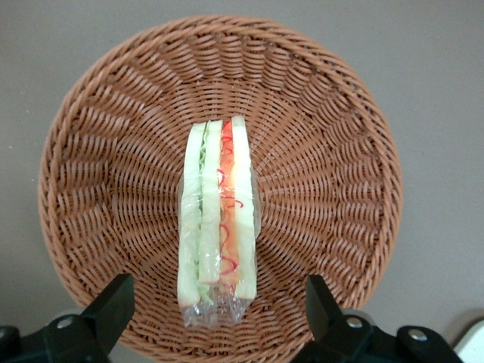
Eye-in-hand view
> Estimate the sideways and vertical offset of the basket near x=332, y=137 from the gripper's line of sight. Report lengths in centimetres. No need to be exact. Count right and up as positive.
(9, 8)
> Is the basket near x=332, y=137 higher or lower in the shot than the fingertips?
Higher.
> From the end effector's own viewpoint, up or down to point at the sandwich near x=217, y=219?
up
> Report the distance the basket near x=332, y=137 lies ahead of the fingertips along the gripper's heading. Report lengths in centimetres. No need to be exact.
12
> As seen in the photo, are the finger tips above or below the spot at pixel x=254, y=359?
Above.
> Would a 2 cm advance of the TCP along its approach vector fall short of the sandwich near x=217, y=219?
Yes.
